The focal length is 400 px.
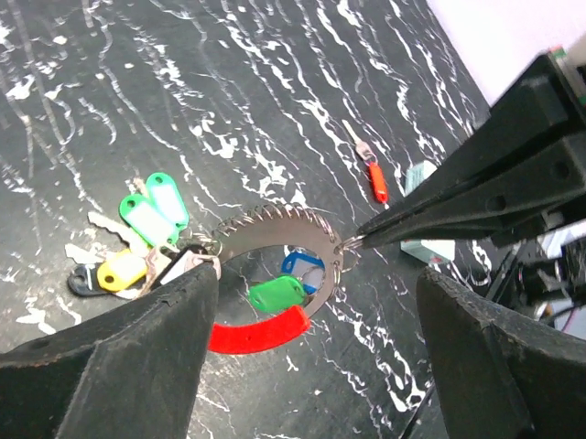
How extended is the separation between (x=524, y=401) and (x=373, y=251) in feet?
1.177

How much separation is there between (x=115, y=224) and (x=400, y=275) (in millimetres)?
290

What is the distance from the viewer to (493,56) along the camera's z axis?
685 mm

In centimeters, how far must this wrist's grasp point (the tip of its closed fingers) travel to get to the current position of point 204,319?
4.3

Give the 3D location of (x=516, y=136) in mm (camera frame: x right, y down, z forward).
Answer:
(97, -36, 164)

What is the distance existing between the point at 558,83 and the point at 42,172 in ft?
1.001

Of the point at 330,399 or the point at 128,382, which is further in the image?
the point at 330,399

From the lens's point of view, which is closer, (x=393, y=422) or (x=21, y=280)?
(x=21, y=280)

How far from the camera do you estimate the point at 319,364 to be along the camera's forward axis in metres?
0.345

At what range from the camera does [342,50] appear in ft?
1.644

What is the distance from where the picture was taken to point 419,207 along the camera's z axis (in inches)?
8.10

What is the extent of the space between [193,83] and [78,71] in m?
0.092

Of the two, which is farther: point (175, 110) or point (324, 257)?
point (175, 110)

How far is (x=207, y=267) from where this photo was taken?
139 mm

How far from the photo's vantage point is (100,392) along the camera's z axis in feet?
0.237

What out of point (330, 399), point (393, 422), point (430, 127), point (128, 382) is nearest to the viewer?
point (128, 382)

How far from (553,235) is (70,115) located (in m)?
0.694

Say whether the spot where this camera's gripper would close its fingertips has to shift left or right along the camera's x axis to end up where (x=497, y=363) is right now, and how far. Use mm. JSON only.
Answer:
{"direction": "right", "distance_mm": 33}

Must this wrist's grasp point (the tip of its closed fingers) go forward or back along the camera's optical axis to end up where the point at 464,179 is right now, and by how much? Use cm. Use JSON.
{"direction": "forward", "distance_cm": 4.1}

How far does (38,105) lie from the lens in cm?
29.0

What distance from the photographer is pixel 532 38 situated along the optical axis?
2.078ft

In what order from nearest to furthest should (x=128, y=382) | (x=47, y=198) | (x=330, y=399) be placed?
(x=128, y=382), (x=47, y=198), (x=330, y=399)

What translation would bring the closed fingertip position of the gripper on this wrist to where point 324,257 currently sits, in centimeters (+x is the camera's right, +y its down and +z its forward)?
(1.1, 0.4, 9.1)

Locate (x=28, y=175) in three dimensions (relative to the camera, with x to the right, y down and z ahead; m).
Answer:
(-0.175, -0.029, 0.274)

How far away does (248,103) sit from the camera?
39.1cm

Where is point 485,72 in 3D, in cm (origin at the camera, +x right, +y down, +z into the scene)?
(35.3, -26.9, 69.9)

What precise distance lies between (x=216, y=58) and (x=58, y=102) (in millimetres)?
150
